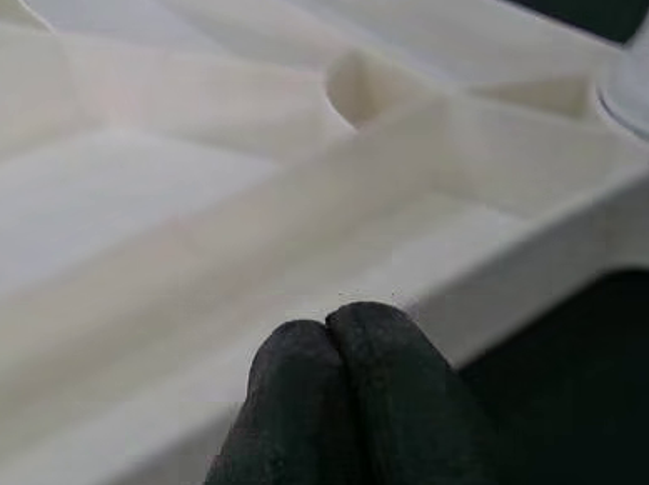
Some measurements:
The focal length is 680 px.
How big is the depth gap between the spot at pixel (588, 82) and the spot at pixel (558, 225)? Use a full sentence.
Subtracting the depth of the spot at pixel (558, 225) from that of the spot at pixel (588, 82) gives 3.8 cm.
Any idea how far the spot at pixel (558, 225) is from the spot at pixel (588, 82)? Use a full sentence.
distance from the spot at pixel (558, 225) to the spot at pixel (588, 82) is roughly 5.9 cm
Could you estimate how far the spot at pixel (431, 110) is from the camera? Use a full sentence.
The range from the camera to the spot at pixel (431, 110) is 17.5 cm.
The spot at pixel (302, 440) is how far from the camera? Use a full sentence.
The spot at pixel (302, 440) is at a depth of 6.6 cm.
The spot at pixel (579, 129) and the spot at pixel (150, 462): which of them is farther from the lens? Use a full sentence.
Between the spot at pixel (579, 129) and the spot at pixel (150, 462), the greater distance from the camera belongs to the spot at pixel (579, 129).
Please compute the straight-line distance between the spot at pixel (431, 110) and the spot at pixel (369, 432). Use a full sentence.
The vector from the spot at pixel (431, 110) to the spot at pixel (369, 432) has a length of 12.0 cm.
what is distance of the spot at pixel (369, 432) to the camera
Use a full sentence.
In camera coordinates, the spot at pixel (369, 432) has a depth of 6.9 cm.
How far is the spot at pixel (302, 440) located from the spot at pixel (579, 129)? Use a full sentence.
The actual distance between the spot at pixel (302, 440) and the spot at pixel (579, 129) is close to 12.6 cm.
